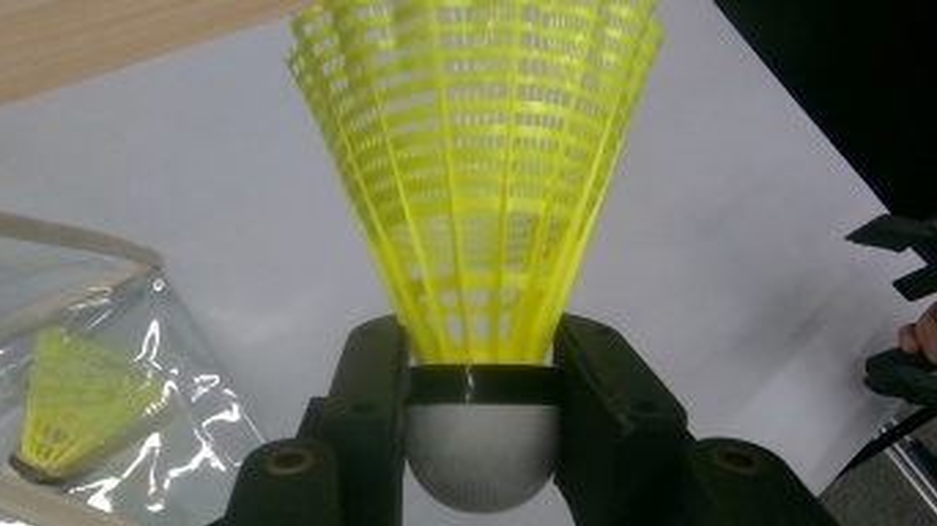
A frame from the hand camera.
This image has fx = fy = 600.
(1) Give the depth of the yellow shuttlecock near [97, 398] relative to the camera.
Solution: Approx. 29.2 cm.
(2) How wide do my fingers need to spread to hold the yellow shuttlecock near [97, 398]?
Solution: Approx. 5.6 cm.
